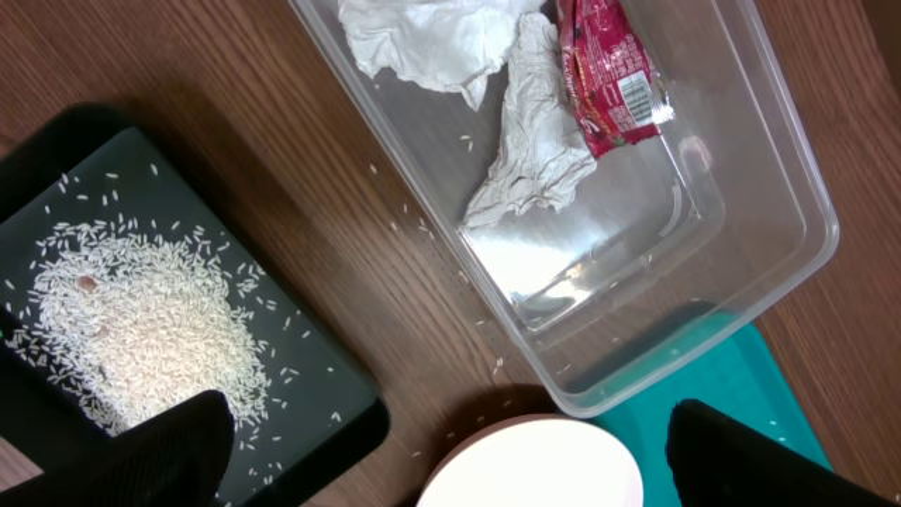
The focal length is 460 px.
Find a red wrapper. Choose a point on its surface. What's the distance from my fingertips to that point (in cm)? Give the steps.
Where the fingertips would meet: pixel (447, 416), depth ≈ 9.5 cm
Red wrapper: pixel (608, 68), depth ≈ 28.2 cm
Forward = object depth − fingertip depth = 28.2 − 9.5 = 18.7 cm
Right of the fingertips ≈ 9.8 cm
Down from the fingertips ≈ -14.9 cm
Straight-line distance = √(forward² + right² + down²) = √(18.7² + 9.8² + (-14.9)²) = 25.8 cm
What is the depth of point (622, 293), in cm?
35.2
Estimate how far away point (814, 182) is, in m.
0.24
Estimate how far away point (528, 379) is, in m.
0.36
